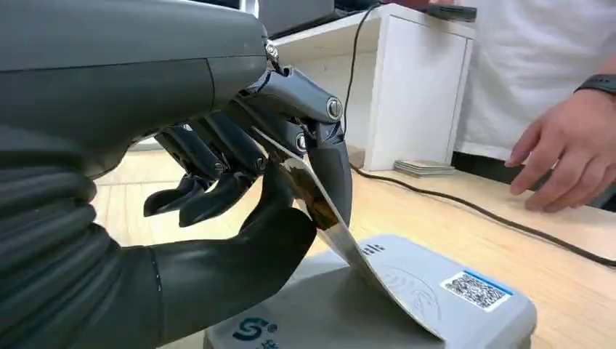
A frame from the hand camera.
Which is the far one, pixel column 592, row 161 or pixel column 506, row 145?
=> pixel column 506, row 145
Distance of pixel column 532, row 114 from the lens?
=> 50.9 centimeters
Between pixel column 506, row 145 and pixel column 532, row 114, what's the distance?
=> 6.2 centimeters
